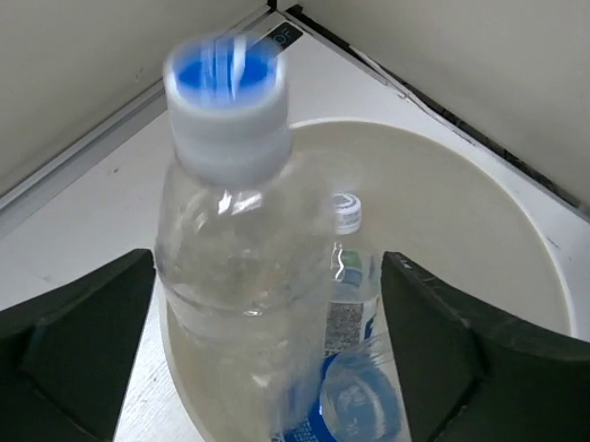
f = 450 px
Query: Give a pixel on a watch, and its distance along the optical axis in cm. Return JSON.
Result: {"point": null, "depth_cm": null}
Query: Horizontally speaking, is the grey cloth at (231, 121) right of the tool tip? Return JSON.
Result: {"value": null}
